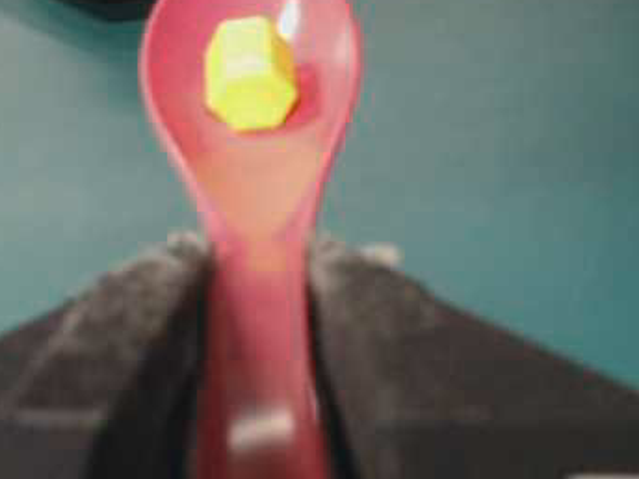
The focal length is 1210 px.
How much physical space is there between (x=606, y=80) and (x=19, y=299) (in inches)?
11.64

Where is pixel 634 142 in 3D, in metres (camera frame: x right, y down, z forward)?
(0.143, -0.044, 0.554)

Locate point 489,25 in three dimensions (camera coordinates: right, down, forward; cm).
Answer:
(8.7, -11.1, 62.4)

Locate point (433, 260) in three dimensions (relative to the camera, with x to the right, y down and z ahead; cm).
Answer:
(4.8, 0.9, 50.7)

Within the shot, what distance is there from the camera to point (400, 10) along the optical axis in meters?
0.636

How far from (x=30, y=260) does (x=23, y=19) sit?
0.612ft

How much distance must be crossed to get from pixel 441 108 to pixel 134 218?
0.156 meters

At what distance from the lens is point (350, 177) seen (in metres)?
0.546

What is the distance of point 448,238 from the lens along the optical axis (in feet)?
1.691

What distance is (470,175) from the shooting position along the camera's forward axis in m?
0.542

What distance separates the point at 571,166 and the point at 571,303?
0.083m

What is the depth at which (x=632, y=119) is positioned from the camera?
56.5 centimetres

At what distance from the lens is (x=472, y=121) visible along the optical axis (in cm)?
57.0

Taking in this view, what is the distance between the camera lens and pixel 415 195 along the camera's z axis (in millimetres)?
535

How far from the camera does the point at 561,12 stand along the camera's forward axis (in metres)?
0.629

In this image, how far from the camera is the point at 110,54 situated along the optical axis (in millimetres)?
621

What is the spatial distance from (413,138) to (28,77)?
0.656 feet
